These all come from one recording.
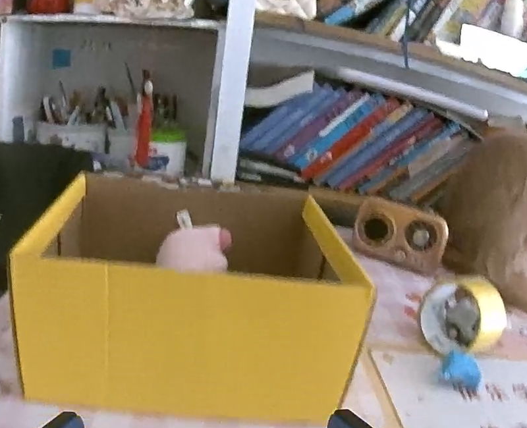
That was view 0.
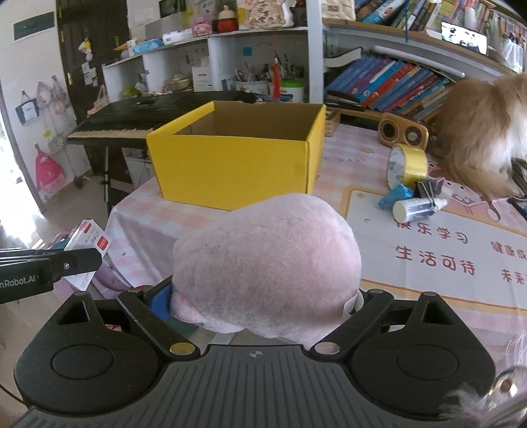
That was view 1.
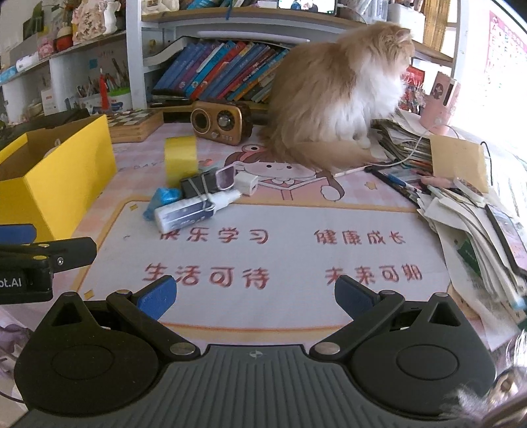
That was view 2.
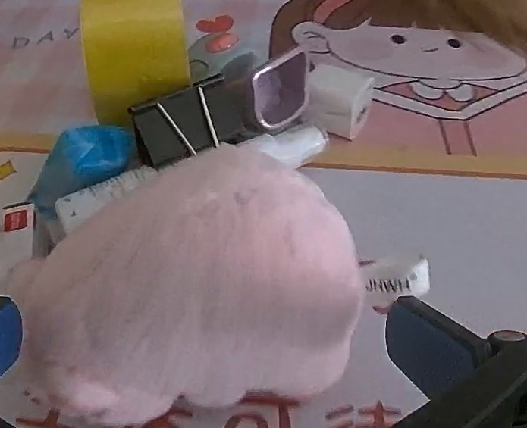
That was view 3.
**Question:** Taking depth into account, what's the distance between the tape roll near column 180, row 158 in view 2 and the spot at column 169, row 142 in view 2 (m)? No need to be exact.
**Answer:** approx 0.03 m

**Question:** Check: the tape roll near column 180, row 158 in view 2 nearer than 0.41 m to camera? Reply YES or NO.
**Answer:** YES

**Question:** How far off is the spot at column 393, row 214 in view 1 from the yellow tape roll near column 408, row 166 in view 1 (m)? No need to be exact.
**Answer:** That's roughly 0.08 m.

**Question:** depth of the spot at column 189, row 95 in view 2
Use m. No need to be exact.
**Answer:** That's 0.65 m.

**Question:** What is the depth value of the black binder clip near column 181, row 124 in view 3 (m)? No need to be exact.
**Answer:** Estimated at 0.22 m.

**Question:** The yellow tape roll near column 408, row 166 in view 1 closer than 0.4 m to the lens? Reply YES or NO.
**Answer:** YES

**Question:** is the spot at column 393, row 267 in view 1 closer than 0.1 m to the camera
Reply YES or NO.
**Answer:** NO

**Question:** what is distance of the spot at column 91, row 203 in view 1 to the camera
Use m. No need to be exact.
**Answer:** Around 1.81 m.

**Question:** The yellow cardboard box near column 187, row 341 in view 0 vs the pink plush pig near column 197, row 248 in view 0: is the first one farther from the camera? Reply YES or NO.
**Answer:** NO

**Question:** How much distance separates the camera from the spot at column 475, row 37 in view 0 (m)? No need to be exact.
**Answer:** Somewhere near 0.79 m.

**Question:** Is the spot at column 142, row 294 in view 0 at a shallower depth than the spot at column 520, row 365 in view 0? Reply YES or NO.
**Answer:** YES

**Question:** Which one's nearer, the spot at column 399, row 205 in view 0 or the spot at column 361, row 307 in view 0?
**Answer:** The nearer one is the spot at column 361, row 307 in view 0.

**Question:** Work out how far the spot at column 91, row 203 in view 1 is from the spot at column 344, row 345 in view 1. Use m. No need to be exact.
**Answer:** I get 2.27 m.

